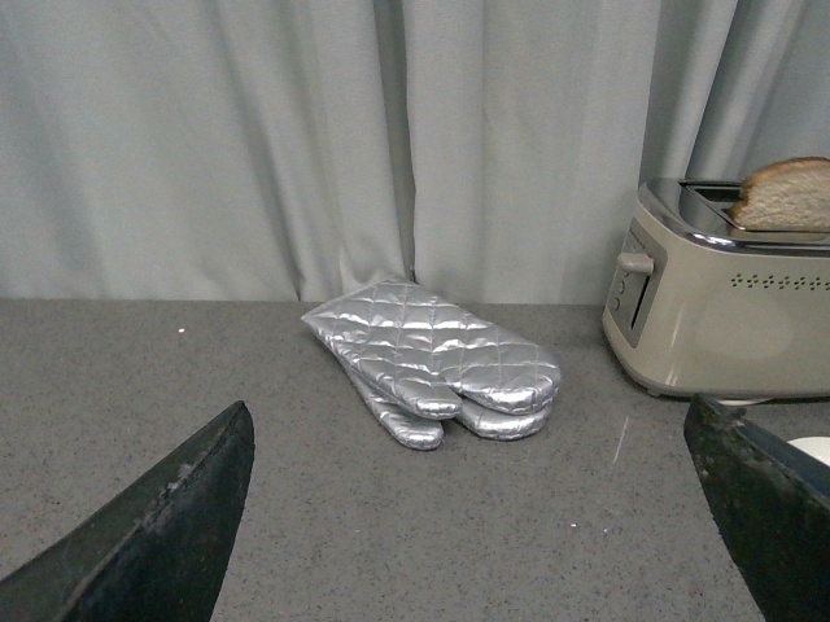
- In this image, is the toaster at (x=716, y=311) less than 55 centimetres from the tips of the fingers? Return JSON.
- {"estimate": true}
